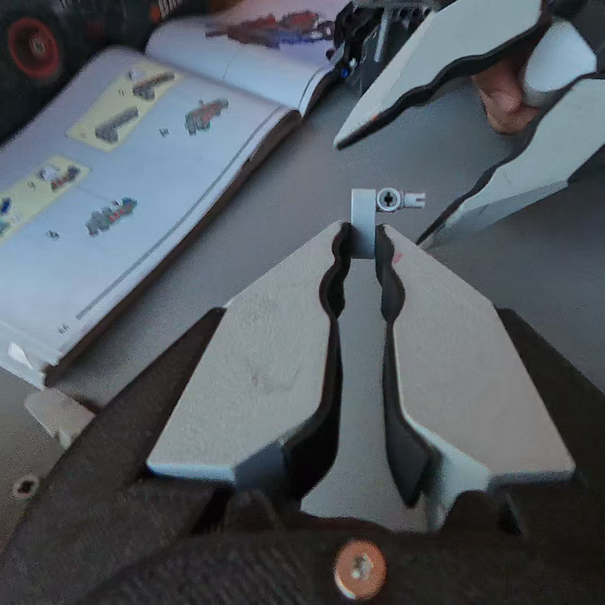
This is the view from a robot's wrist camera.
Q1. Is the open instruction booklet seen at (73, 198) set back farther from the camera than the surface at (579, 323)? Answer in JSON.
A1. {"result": true}

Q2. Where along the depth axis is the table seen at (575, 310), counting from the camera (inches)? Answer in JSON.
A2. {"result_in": 7.7}

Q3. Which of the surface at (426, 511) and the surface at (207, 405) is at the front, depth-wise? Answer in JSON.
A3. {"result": "surface at (207, 405)"}

